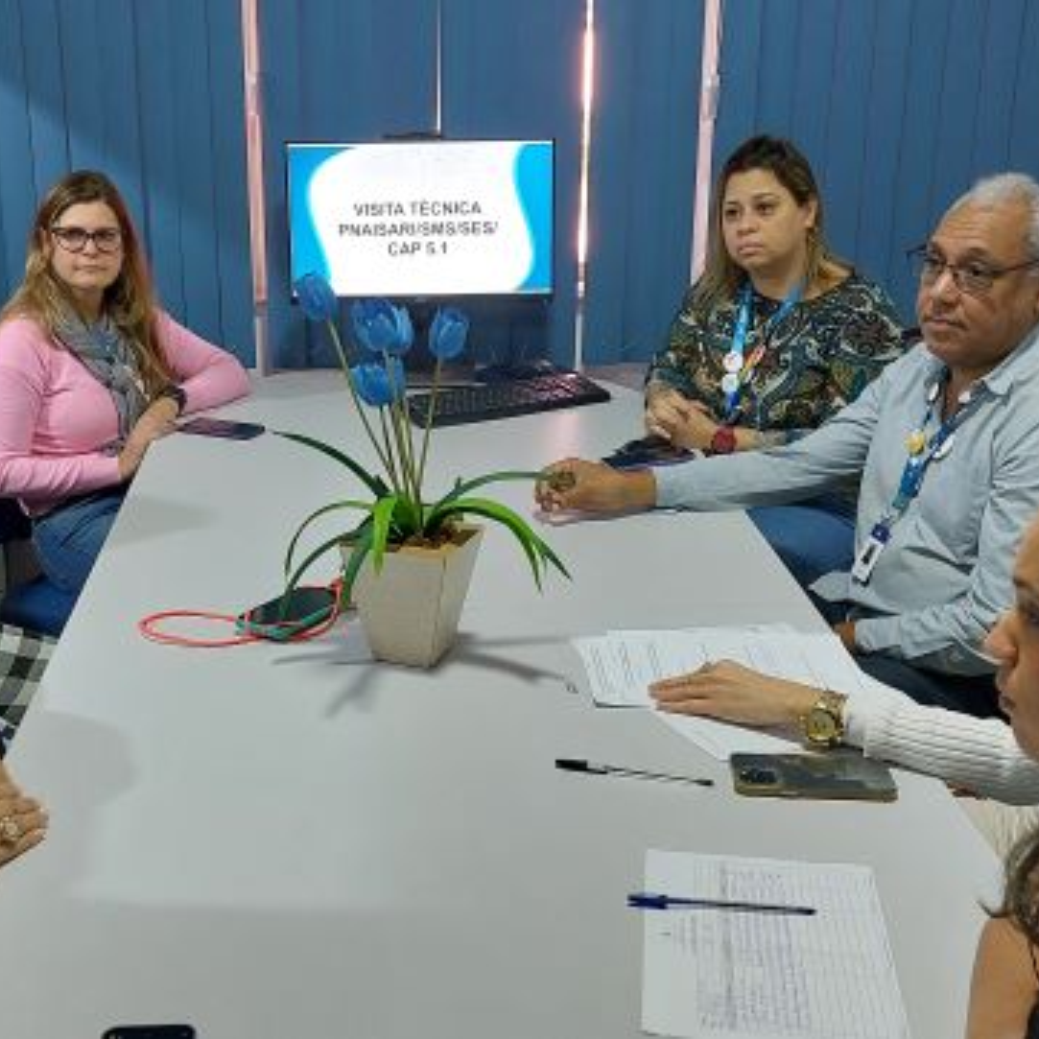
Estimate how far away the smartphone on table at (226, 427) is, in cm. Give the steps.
Edges: (177, 423), (264, 434)
Physical size ≈ 17.3 cm
Apparent size = √((264 − 177)² + (434 − 423)²) = 88 px
Focal length ≈ 1450 px
Depth = focal length × physical size ÷ apparent size = 1450 × 17.3 ÷ 88 = 285.1 cm
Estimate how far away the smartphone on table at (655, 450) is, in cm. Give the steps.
Edges: (603, 461), (690, 451)
Physical size ≈ 16.4 cm
Apparent size = √((690 − 603)² + (461 − 451)²) = 88 px
Depth = focal length × physical size ÷ apparent size = 1450 × 16.4 ÷ 88 = 270.2 cm
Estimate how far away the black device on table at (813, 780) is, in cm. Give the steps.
Edges: (730, 773), (895, 779)
Physical size ≈ 16.3 cm
Apparent size = √((895 − 730)² + (779 − 773)²) = 165 px
Depth = focal length × physical size ÷ apparent size = 1450 × 16.3 ÷ 165 = 143.2 cm
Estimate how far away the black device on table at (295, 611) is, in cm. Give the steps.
Edges: (244, 633), (335, 586)
Physical size ≈ 12.9 cm
Apparent size = √((335 − 244)² + (633 − 586)²) = 102 px
Depth = focal length × physical size ÷ apparent size = 1450 × 12.9 ÷ 102 = 183.4 cm
